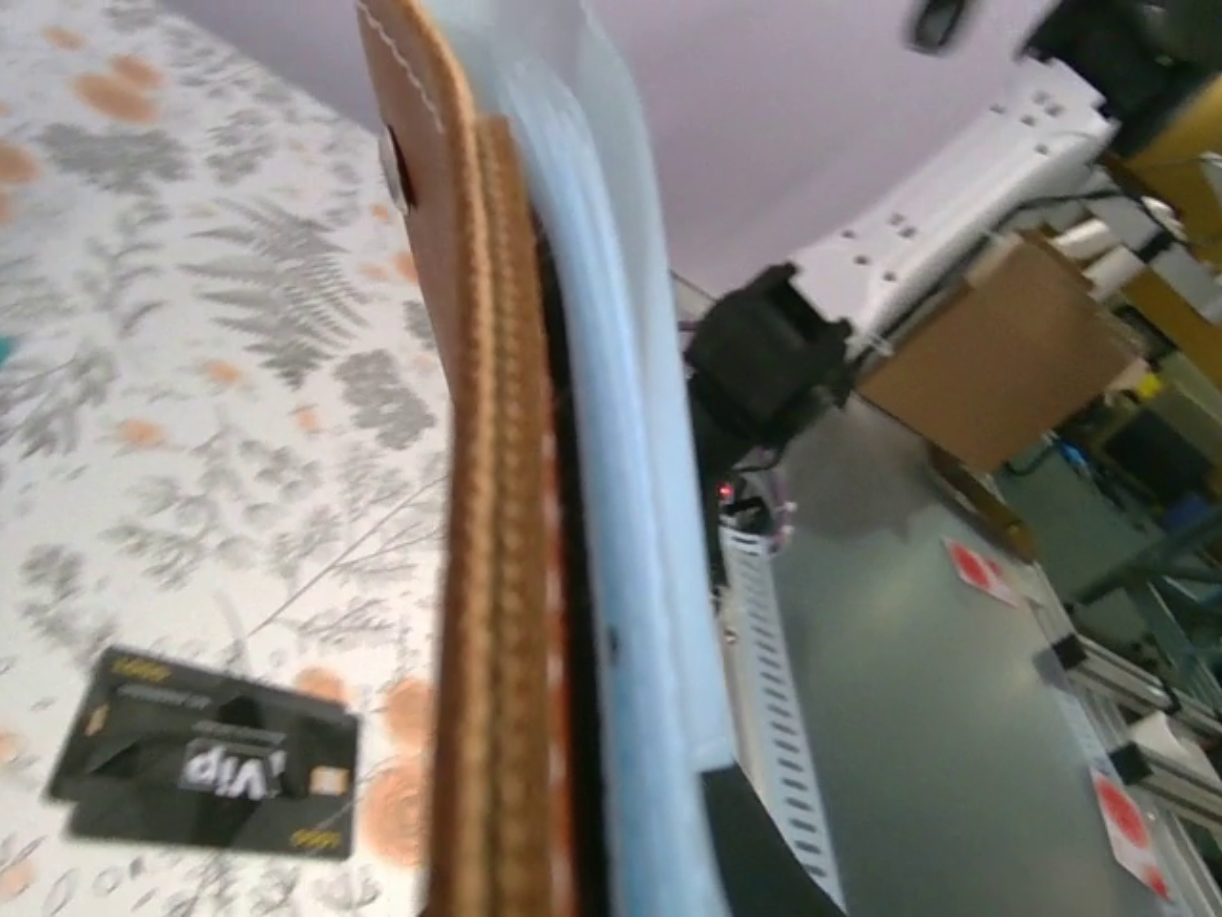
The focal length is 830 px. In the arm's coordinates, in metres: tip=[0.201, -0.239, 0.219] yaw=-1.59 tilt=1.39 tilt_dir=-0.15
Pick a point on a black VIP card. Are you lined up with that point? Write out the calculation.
Black VIP card: pixel (209, 759)
Where the gripper would land if lowered vertically: below the picture
Gap right in the picture ≈ -0.027 m
Gap up in the picture ≈ 0.099 m
Picture right, in the arm's axes = (cos(yaw), sin(yaw)) = (cos(-1.59), sin(-1.59)) = (-0.019, -1.000)
Picture up, in the arm's axes = (-sin(yaw), cos(yaw)) = (1.000, -0.019)
Move = gap right × picture right + gap up × picture up = -0.027 × (-0.019, -1.000) + 0.099 × (1.000, -0.019) = (0.100, 0.025) m
Target = tip + move = (0.201, -0.239) + (0.100, 0.025) = (0.301, -0.214) m
Distance to move = √(0.100² + 0.025²) = 0.103 m
Lined up (within 0.02 m)? 0.103 ≥ 0.02, so no
